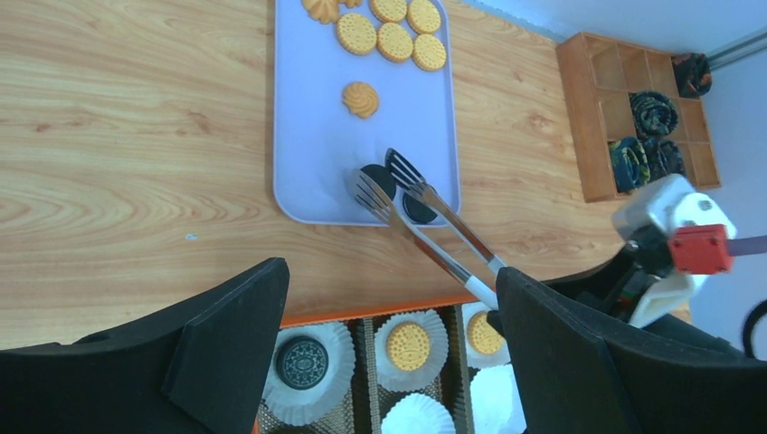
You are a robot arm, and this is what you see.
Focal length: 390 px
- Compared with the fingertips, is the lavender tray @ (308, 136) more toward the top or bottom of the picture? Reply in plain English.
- The lavender tray @ (308, 136) is nearer the top of the picture than the fingertips.
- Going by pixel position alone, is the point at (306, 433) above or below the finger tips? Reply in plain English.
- The point at (306, 433) appears below the finger tips in the picture.
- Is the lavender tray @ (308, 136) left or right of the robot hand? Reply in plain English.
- With the gripper as reference, the lavender tray @ (308, 136) sits to the left.
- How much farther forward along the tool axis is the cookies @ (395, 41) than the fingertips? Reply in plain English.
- Along the gripper's pointing direction, the cookies @ (395, 41) lie ahead of the fingertips by 37.9 cm.
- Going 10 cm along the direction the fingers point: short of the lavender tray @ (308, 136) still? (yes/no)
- yes
